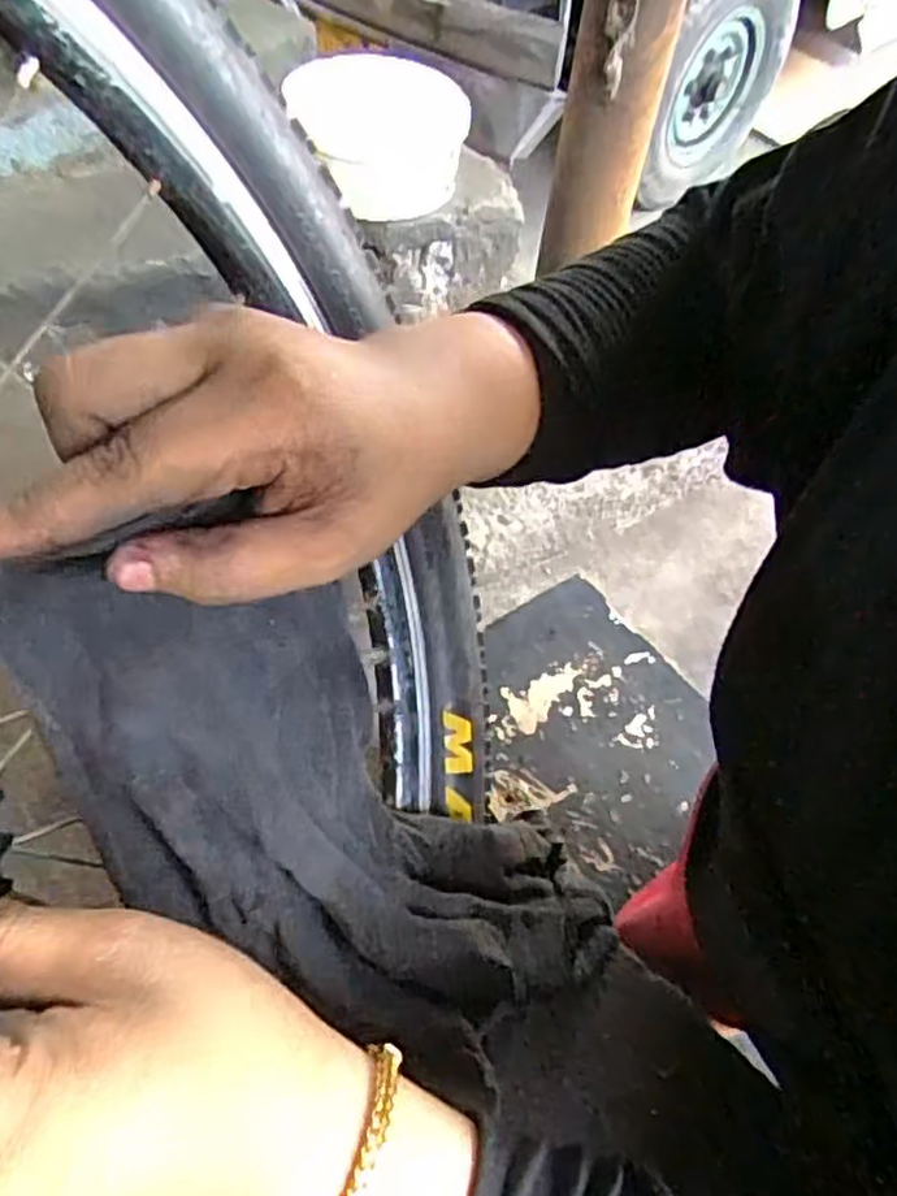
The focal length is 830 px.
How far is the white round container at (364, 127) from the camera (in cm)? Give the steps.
Edge pixels: (287, 113), (471, 113)
True size ≈ 19.9 cm
Size in pixels = 471 - 287 = 184 px
Depth = focal length * true size / size in pixels = 830 * 19.9 / 184 = 89.8 cm
